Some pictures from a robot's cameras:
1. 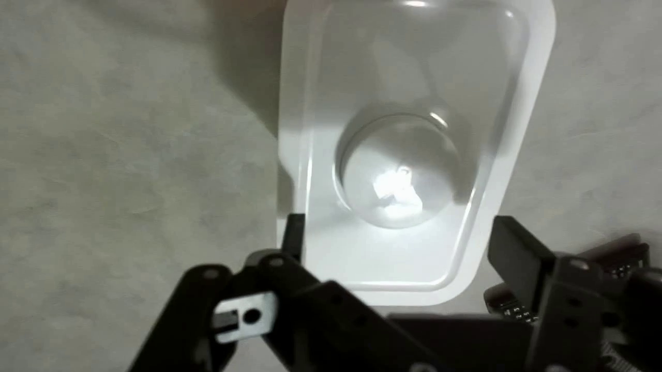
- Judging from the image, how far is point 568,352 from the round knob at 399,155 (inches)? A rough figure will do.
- ~4 inches.
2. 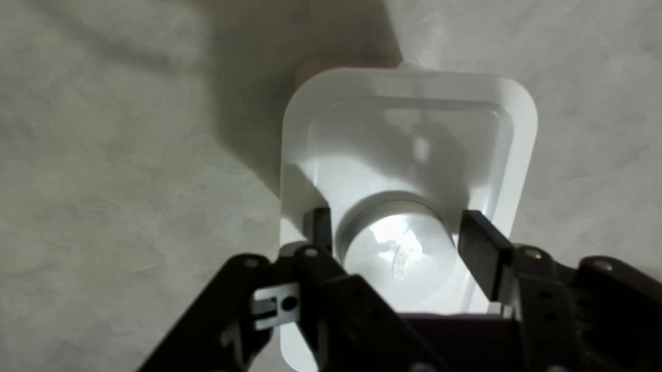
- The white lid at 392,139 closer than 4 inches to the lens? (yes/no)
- No.
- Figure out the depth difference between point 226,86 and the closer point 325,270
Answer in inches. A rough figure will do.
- ~7 inches.
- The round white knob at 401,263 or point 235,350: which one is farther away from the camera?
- The round white knob at 401,263.
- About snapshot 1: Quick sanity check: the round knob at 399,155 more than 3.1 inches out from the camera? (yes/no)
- Yes.
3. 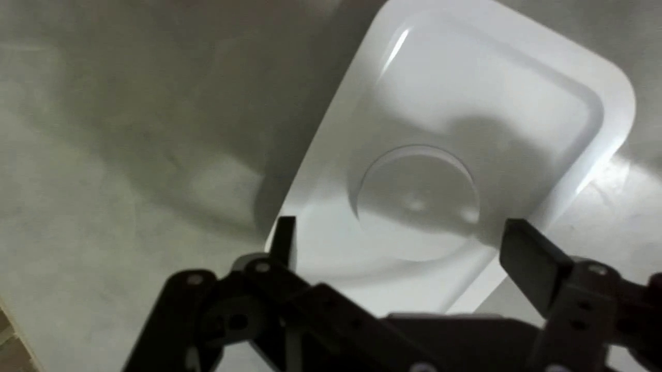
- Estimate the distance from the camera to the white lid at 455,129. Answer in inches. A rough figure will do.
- ~7 inches.
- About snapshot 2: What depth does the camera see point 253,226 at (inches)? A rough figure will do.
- ~14 inches.
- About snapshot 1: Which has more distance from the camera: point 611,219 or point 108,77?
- Point 611,219.
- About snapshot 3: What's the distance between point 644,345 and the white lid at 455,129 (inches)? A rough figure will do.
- ~4 inches.
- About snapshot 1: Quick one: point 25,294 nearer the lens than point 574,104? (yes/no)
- No.
